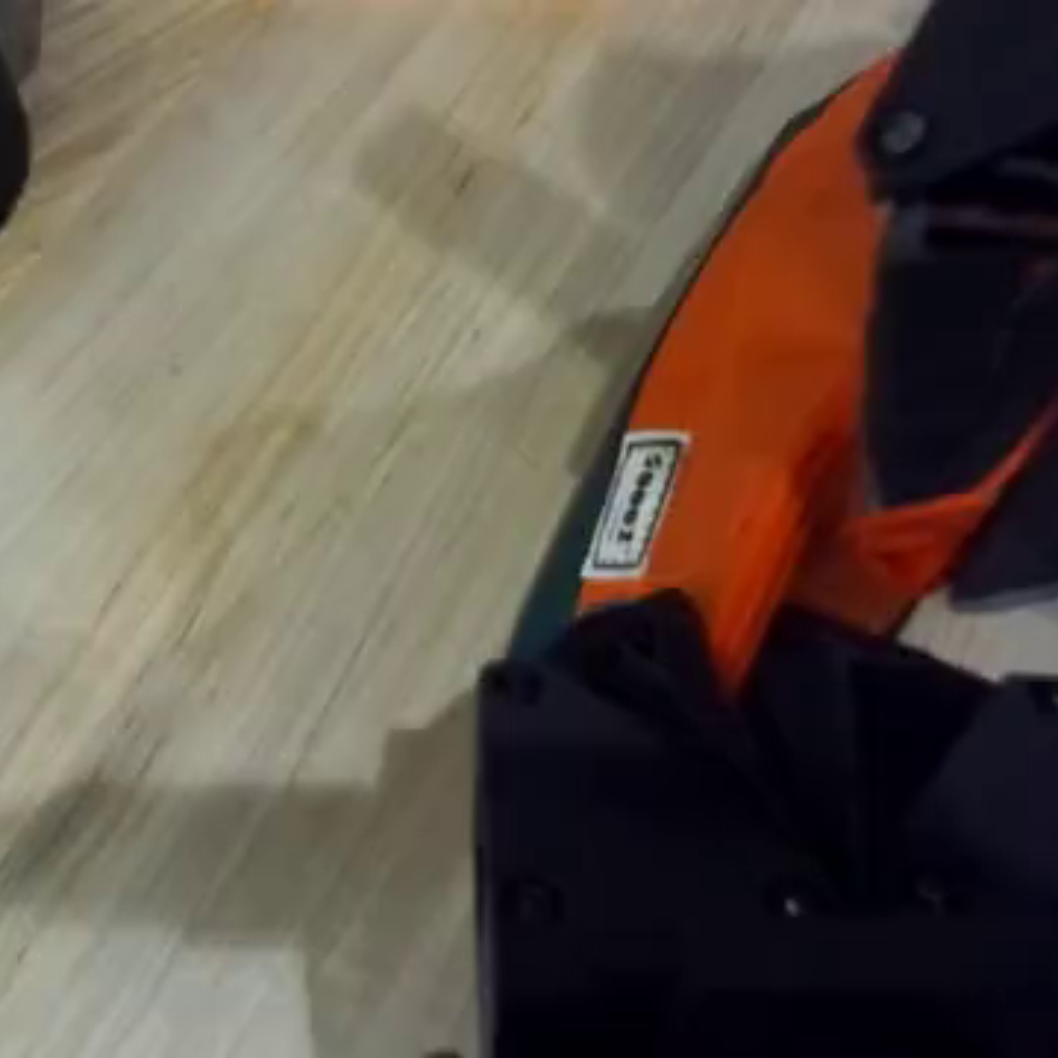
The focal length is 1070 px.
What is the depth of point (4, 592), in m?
0.265
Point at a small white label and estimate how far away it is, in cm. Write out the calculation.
Location: (656, 445)
Opposite edges: (613, 576), (657, 433)
Size in the image = √((657 − 613)² + (576 − 433)²) = 150 px
True size ≈ 2.9 cm
Depth = focal length × true size ÷ size in the image = 1070 × 2.9 ÷ 150 = 20.7 cm
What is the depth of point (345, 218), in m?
0.306
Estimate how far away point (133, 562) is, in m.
0.271
